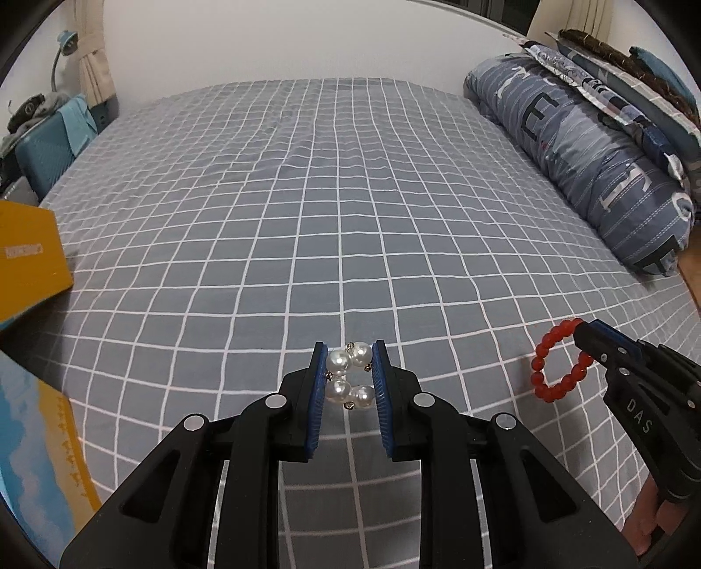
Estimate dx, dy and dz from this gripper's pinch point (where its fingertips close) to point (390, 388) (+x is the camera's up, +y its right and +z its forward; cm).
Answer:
(0.2, 1.4, -4.7)

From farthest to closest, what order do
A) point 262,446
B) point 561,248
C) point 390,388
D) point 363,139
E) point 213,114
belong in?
point 213,114
point 363,139
point 561,248
point 390,388
point 262,446

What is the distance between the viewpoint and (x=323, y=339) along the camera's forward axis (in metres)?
0.227

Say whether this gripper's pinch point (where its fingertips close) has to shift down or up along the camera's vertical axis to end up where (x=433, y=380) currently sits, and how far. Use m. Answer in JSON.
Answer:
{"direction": "down", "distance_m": 0.043}

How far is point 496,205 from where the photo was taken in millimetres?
415

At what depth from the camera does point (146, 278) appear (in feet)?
0.823

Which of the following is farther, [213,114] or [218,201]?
[213,114]

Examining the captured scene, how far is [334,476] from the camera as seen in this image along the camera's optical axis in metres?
0.153

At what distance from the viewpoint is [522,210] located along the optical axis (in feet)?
1.365

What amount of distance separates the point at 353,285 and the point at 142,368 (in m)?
0.223

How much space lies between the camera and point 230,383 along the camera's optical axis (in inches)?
7.54

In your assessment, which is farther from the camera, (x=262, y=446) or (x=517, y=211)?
(x=517, y=211)

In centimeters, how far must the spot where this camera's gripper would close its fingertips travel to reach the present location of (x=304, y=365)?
9.1

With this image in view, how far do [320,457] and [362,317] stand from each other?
0.128 meters

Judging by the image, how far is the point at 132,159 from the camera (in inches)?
18.16

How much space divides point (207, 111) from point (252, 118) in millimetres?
182

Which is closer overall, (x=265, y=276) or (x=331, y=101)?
(x=265, y=276)

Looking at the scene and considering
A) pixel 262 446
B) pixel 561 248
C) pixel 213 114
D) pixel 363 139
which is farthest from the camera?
pixel 213 114

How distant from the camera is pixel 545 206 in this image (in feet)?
1.466

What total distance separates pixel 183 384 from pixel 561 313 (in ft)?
1.364

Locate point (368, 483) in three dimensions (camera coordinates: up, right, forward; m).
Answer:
(-0.136, 0.014, 0.151)

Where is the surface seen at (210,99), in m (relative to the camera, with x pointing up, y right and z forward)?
(0.604, -0.442, 0.625)

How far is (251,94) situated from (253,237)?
670 mm

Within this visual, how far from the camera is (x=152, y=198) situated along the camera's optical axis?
0.362 meters

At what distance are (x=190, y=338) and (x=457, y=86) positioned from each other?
114.9cm

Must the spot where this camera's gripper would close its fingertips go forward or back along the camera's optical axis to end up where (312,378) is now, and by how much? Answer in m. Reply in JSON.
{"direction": "back", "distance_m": 0.041}

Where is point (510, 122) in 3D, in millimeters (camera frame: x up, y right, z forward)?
(511, 502, 605)
